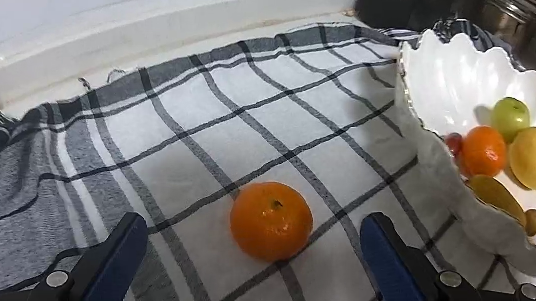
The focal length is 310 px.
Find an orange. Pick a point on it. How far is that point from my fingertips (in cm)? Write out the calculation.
Where the fingertips would meet: at (253, 213), depth ≈ 13.1 cm
Orange: at (270, 216), depth ≈ 16.1 cm
Forward = object depth - fingertip depth = 16.1 - 13.1 = 3.0 cm
Right of the fingertips ≈ 0.9 cm
Down from the fingertips ≈ 1.0 cm
Total distance = sqrt(forward^2 + right^2 + down^2) = sqrt(3.0^2 + 0.9^2 + 1.0^2) = 3.3 cm
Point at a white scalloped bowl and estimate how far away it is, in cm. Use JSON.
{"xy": [450, 86], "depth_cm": 28.6}
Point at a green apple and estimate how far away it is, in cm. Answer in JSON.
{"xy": [509, 116], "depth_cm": 23.6}
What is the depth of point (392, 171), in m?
0.233
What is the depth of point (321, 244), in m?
0.188
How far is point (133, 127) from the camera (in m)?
0.246
